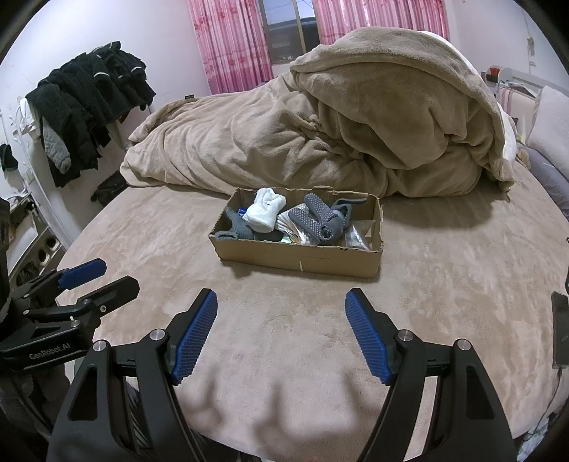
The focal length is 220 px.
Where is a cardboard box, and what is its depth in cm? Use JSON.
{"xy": [313, 258], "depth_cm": 29.5}
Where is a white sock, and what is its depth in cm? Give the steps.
Location: (261, 214)
Opposite edges: (253, 204), (276, 217)
Span in pixels = √((276 - 253)² + (217 - 204)²) = 26 px
Real span ≈ 4.0 cm
Distance from the camera = focal length · real span / span in pixels = 220 · 4.0 / 26 = 33.8 cm
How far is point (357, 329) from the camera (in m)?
0.097
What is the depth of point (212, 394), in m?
0.208
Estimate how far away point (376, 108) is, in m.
0.266
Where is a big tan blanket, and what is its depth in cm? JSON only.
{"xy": [382, 111], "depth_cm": 26.5}
